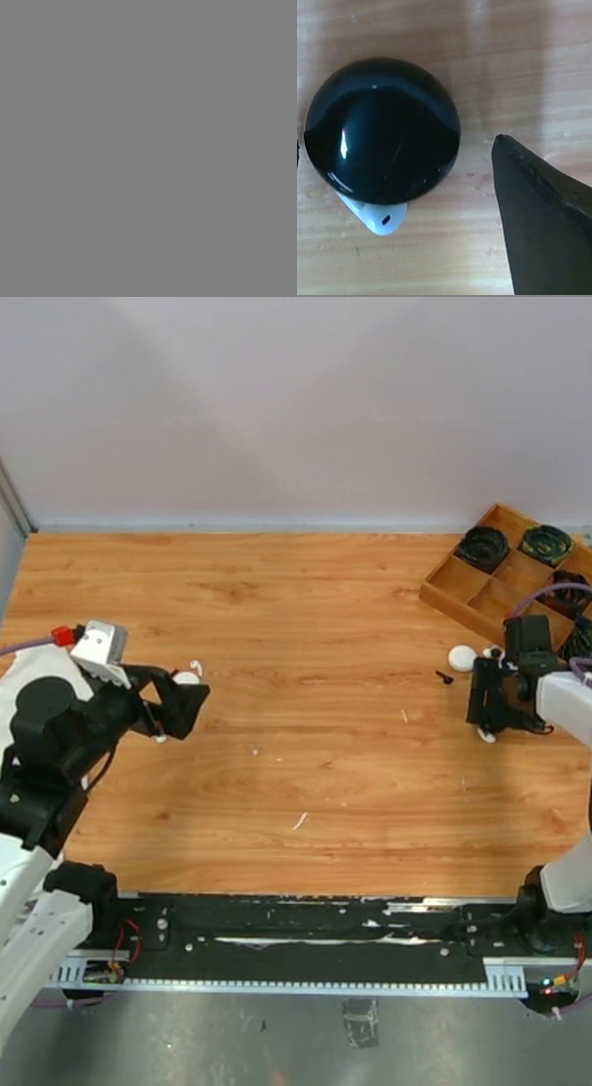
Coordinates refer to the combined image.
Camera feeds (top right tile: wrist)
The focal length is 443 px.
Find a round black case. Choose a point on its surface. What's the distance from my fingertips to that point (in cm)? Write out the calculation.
Where the fingertips would meet: at (393, 147), depth ≈ 14.9 cm
Round black case: at (383, 129), depth ≈ 13.0 cm
Forward = object depth - fingertip depth = 13.0 - 14.9 = -1.9 cm
Right of the fingertips ≈ -0.2 cm
Down from the fingertips ≈ -0.8 cm
Straight-line distance = √(forward² + right² + down²) = √((-1.9)² + (-0.2)² + (-0.8)²) = 2.1 cm
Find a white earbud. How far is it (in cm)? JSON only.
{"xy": [376, 215], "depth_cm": 15.4}
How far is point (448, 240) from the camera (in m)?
0.17
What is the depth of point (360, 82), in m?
0.13
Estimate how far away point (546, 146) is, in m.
0.16
